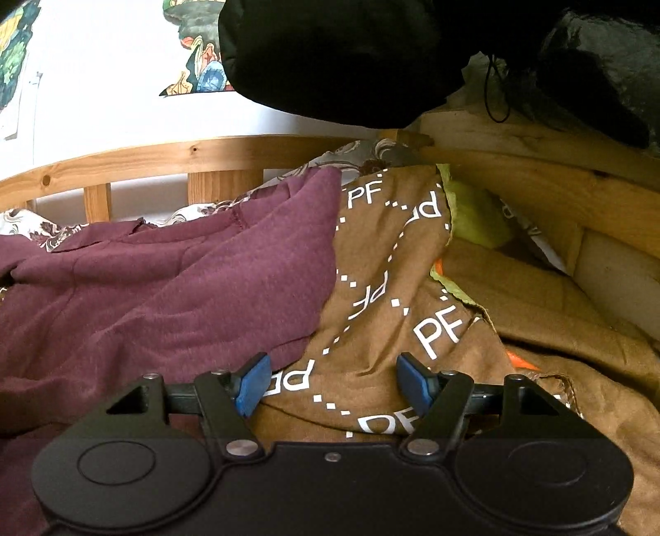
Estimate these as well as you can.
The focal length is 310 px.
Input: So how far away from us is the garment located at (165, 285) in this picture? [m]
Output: About 0.236 metres
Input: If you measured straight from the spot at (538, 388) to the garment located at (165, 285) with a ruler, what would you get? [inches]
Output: About 10.4 inches
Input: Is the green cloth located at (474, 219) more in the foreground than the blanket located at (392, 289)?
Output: No
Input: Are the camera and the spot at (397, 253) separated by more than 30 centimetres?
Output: No
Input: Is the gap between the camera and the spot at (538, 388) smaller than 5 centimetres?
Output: No
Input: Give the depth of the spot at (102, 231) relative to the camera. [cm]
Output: About 33.5 centimetres
